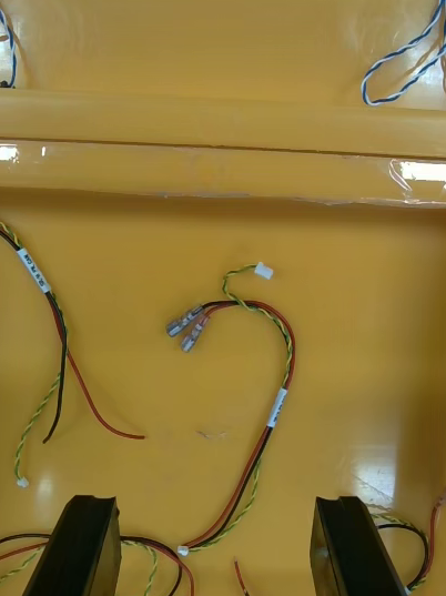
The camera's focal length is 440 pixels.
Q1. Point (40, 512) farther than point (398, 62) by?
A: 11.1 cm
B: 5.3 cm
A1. B

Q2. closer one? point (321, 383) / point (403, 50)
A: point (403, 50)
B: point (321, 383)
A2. A

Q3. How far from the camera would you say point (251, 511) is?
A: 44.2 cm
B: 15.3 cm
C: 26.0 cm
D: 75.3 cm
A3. C

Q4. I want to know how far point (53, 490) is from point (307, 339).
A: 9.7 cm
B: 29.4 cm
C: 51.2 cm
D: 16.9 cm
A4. D

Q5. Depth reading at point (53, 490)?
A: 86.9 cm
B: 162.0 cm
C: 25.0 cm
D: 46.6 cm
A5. C

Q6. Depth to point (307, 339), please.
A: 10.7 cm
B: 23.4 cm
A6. B

